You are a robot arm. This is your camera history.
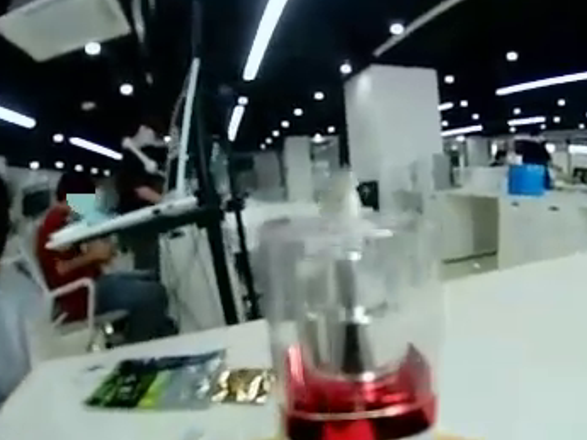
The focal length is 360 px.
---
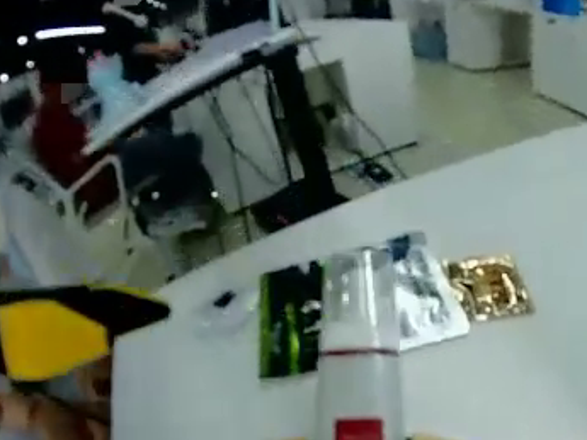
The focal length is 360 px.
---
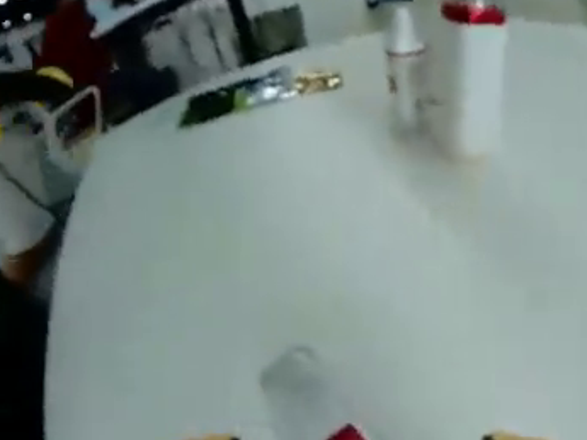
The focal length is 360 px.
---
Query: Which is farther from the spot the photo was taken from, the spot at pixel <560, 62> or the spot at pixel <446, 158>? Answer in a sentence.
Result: Looking at the spot at pixel <560, 62> and the spot at pixel <446, 158>, the one further back is the spot at pixel <560, 62>.
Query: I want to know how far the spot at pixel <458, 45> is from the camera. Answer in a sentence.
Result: The picture puts the spot at pixel <458, 45> at a depth of 19.5 centimetres.
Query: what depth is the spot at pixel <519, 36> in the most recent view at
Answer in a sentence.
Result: Along the camera's viewing axis, the spot at pixel <519, 36> in the most recent view is 52.1 centimetres out.
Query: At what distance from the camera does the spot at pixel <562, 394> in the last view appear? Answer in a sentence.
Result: The z-distance from the camera to the spot at pixel <562, 394> in the last view is 12.3 centimetres.
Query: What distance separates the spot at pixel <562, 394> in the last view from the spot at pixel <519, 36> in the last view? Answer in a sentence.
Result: The real-world distance between the spot at pixel <562, 394> in the last view and the spot at pixel <519, 36> in the last view is approximately 67.0 centimetres.
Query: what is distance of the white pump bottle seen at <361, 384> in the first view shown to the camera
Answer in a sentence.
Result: The camera is separated from the white pump bottle seen at <361, 384> in the first view shown by 6.5 centimetres.
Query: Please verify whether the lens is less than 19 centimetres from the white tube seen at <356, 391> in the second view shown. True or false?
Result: true
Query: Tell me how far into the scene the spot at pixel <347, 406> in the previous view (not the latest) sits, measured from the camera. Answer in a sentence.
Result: Measured from the camera, the spot at pixel <347, 406> in the previous view (not the latest) is 9.8 centimetres away.
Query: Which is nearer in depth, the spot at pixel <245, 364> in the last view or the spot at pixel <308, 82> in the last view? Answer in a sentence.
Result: Of the spot at pixel <308, 82> in the last view and the spot at pixel <245, 364> in the last view, the one nearer the lens is the spot at pixel <245, 364> in the last view.
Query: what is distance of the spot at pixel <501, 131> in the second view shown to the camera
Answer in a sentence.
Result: The spot at pixel <501, 131> in the second view shown appears at a camera distance of 192.1 centimetres.
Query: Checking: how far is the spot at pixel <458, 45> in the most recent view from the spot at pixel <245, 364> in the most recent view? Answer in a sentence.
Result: The Euclidean distance from the spot at pixel <458, 45> in the most recent view to the spot at pixel <245, 364> in the most recent view measures 23.6 centimetres.
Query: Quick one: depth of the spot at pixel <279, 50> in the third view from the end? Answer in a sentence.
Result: The distance between the camera and the spot at pixel <279, 50> in the third view from the end comes out to 429.2 centimetres.
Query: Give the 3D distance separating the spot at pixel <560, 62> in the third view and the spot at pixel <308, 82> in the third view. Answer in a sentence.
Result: A string stretched from the spot at pixel <560, 62> in the third view to the spot at pixel <308, 82> in the third view would measure 40.3 centimetres.
